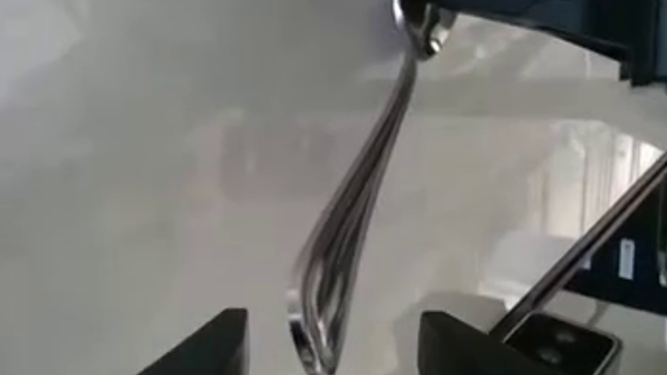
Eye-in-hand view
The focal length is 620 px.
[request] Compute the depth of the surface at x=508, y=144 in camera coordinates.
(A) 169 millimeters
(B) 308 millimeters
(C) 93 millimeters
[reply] B
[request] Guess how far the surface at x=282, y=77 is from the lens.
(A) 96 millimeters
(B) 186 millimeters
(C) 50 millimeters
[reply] B
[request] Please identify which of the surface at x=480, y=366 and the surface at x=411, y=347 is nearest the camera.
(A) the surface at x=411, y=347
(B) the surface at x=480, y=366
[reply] B
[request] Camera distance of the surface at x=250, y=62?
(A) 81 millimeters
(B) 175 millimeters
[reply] B
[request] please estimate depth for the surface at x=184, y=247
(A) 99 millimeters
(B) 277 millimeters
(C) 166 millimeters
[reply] C
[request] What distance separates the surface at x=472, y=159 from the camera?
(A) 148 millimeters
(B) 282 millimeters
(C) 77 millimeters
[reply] B
